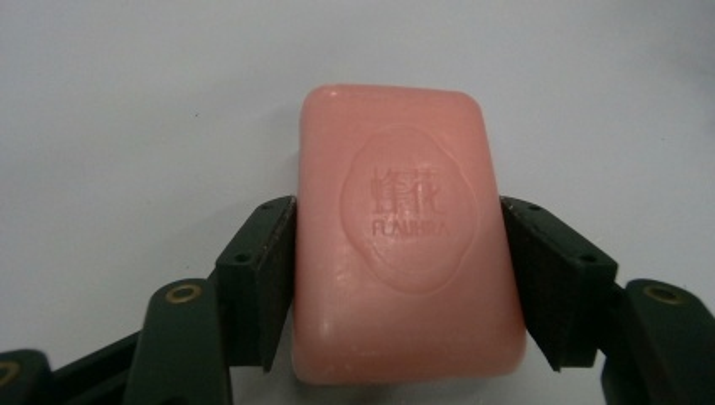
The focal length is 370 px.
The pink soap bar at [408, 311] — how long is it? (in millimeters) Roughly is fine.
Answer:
about 68 mm
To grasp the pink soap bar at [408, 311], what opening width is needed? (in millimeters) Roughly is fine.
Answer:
about 47 mm
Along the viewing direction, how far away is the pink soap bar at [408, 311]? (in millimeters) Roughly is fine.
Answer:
about 74 mm
